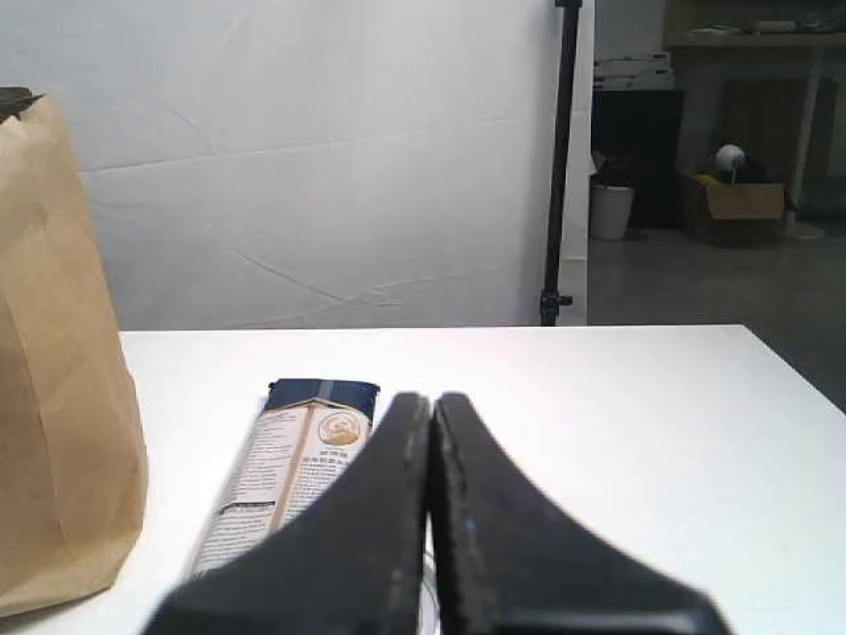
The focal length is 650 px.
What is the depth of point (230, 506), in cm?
44.1
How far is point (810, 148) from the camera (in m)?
3.167
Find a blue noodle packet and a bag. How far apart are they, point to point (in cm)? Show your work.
Blue noodle packet: at (286, 463), depth: about 47.8 cm
Bag: at (60, 359), depth: about 33.2 cm
Gap in the image plane: about 12.4 cm
Depth gap = 47.8 - 33.2 = 14.6 cm
Total distance = sqrt(gap in the image plane^2 + depth gap^2) = sqrt(12.4^2 + 14.6^2) = 19.2 cm
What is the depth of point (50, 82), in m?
0.918
